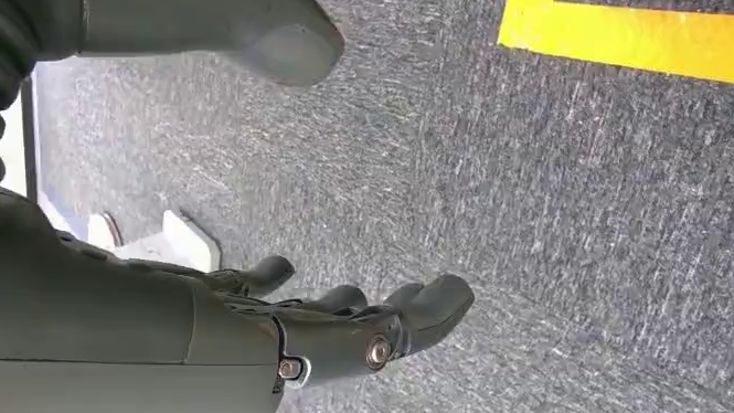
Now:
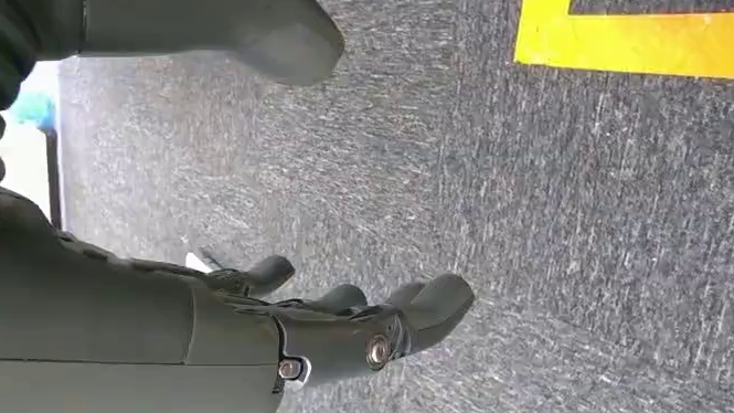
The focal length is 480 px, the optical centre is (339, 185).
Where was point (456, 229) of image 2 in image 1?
[430, 203]
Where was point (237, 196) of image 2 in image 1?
[217, 156]
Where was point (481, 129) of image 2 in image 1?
[461, 108]
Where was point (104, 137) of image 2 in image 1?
[82, 87]
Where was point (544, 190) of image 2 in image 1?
[516, 172]
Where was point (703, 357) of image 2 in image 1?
[646, 336]
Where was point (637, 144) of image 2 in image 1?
[606, 134]
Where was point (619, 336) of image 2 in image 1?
[573, 313]
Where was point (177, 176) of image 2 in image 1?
[157, 132]
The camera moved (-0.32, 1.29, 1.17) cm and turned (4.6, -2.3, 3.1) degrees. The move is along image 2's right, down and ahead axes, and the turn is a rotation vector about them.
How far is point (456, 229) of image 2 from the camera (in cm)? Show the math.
Match in image 1: (430, 203)
Lens distortion: small
Without the rotation = (430, 203) rotated by (-4.6, 2.3, -3.1) degrees = (453, 237)
Disparity in y = 237 − 229 = 8 px, too small to triangulate
Estimated depth ≈ 68.5 cm
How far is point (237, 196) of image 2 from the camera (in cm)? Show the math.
Match in image 1: (217, 156)
Lens distortion: small
Without the rotation = (217, 156) rotated by (-4.6, 2.3, -3.1) degrees = (237, 201)
Disparity in y = 201 − 196 = 5 px, too small to triangulate
Estimated depth ≈ 113.1 cm
